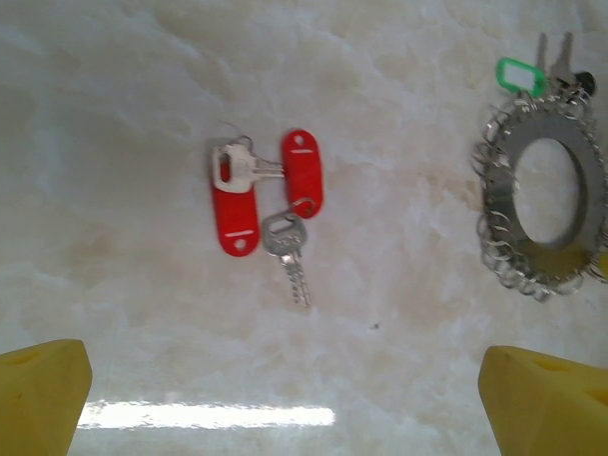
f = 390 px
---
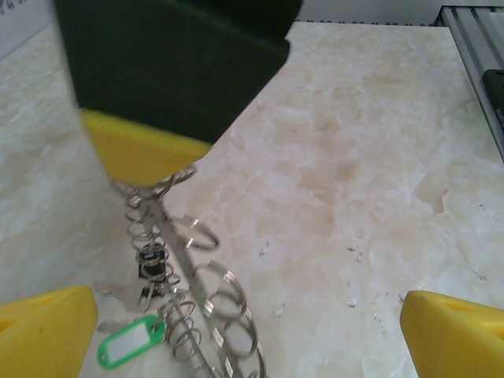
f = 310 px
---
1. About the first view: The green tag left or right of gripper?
right
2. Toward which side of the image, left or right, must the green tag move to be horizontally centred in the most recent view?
right
